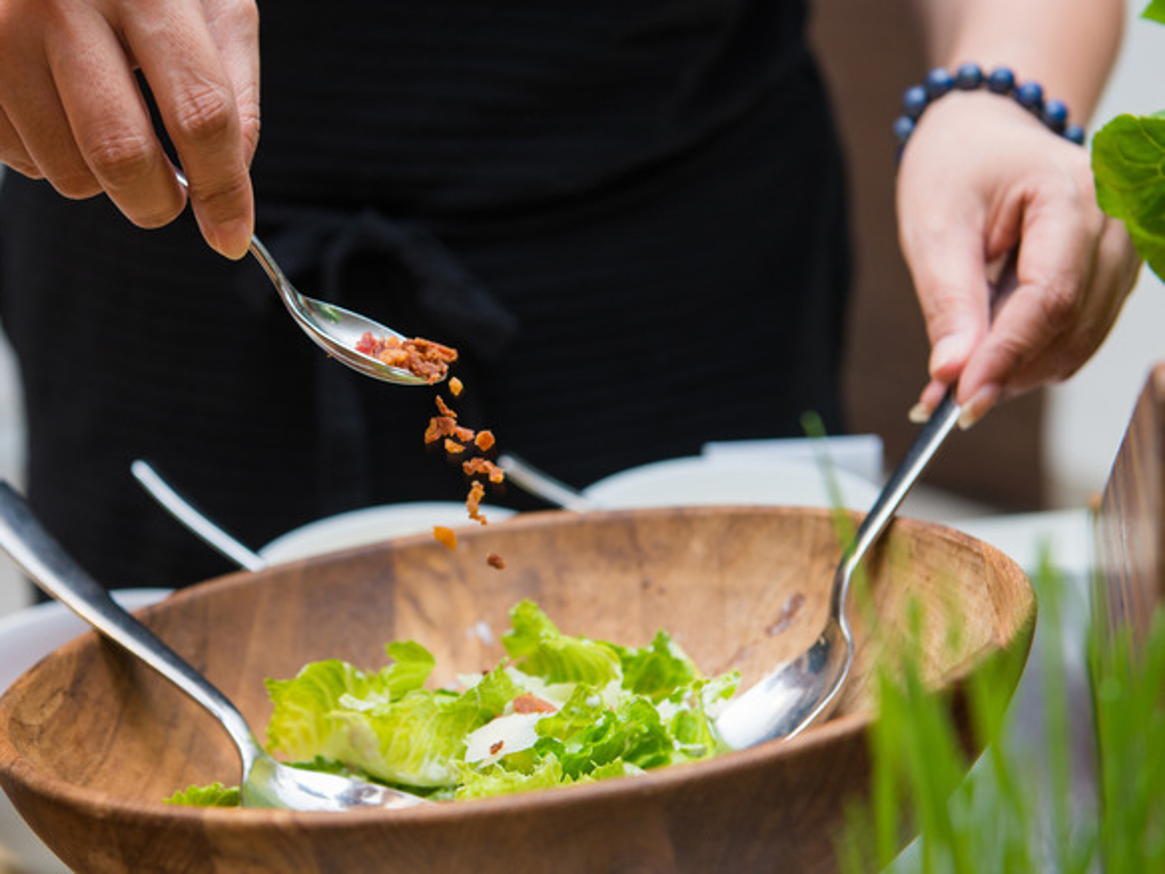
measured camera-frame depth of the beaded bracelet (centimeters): 92
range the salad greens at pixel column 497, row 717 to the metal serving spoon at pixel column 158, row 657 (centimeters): 11
